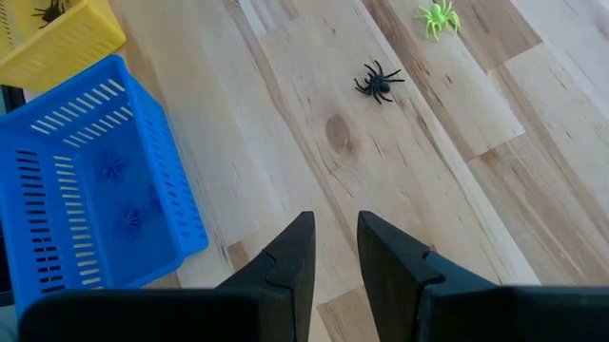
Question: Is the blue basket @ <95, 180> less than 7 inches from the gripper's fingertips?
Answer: No.

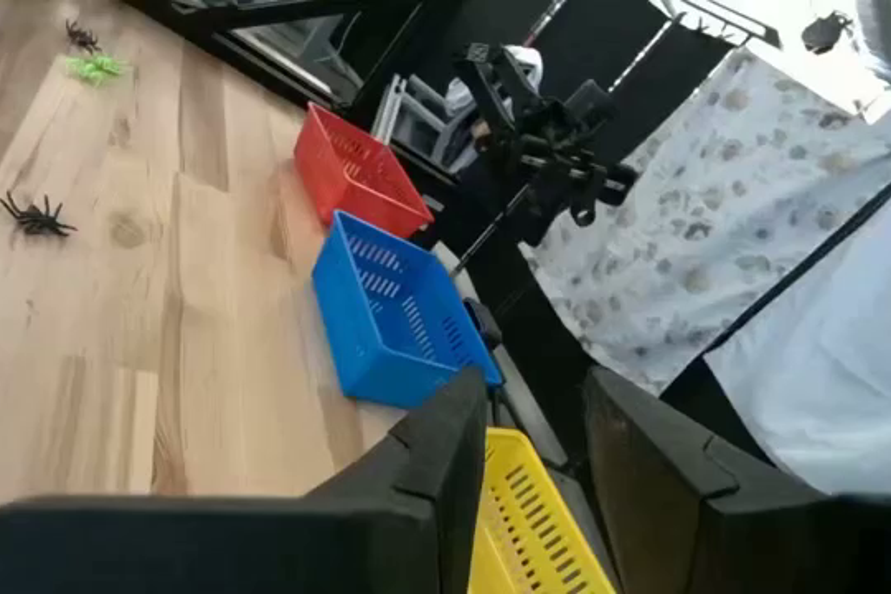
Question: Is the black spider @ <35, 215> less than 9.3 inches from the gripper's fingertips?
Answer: No.

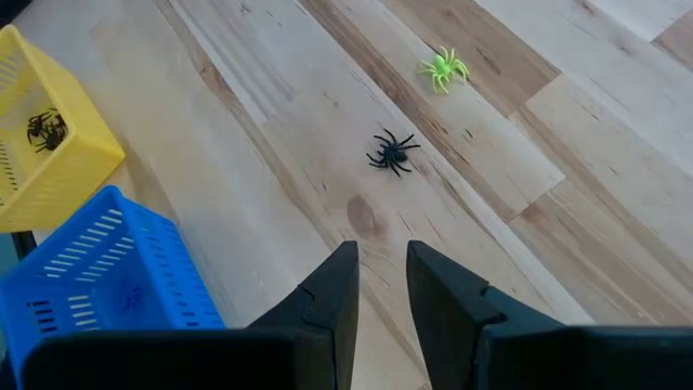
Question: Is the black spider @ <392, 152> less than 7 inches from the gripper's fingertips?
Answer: Yes.

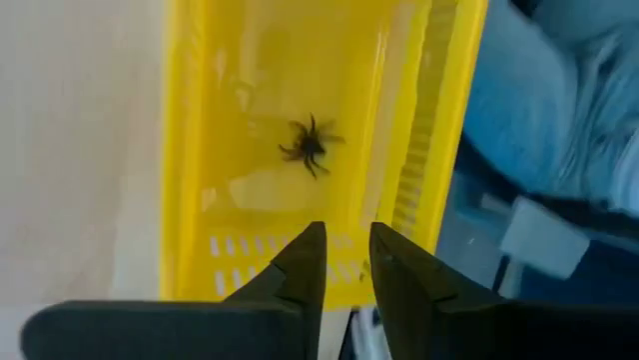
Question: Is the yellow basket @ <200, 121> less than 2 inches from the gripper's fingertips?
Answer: No.

